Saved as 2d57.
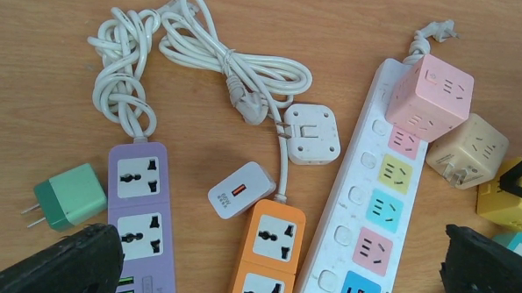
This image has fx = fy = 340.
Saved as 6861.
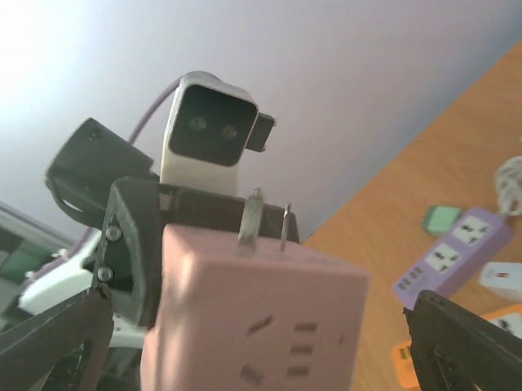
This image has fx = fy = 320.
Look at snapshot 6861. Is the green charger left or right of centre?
right
